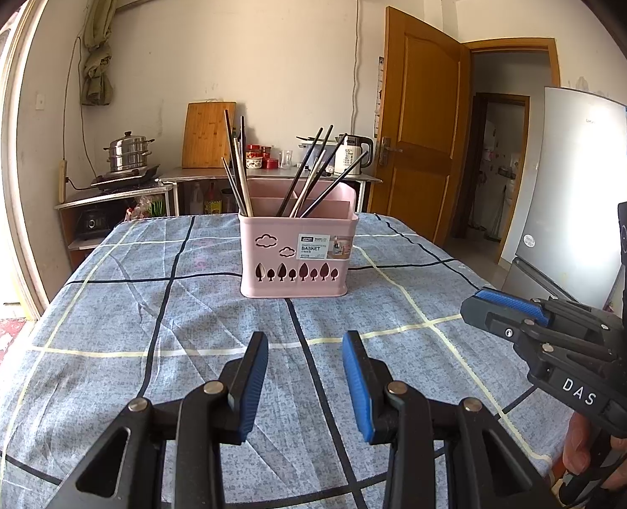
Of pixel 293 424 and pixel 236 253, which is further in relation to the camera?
pixel 236 253

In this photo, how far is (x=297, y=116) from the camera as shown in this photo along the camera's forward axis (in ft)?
5.098

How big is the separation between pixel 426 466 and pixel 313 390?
183 mm

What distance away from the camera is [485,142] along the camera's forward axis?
108.78 inches

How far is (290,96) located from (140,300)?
5.374ft

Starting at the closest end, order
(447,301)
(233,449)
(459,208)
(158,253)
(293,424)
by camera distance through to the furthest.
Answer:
(233,449), (293,424), (447,301), (158,253), (459,208)

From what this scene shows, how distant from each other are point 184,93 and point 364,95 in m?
1.234

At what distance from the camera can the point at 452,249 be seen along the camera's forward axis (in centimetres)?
265.9

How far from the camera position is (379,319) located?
31.0 centimetres

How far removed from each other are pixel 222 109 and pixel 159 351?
1573mm

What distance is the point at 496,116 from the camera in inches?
96.12

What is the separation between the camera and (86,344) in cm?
19.6

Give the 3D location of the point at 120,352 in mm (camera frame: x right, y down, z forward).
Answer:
(-204, 101, 202)

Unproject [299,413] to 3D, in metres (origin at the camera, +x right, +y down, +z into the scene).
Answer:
(-0.010, 0.130, 0.184)

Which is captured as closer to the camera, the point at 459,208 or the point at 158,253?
the point at 158,253

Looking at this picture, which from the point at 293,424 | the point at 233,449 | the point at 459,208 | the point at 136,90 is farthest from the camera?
the point at 459,208

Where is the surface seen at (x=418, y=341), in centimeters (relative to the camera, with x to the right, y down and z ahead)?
(12.4, 10.1, 27.4)

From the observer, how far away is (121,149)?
3.307 ft

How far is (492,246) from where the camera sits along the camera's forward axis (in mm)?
3028

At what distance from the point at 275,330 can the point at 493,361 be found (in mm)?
272

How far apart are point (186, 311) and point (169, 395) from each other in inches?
4.74

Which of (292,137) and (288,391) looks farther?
(292,137)

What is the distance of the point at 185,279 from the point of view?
0.344m
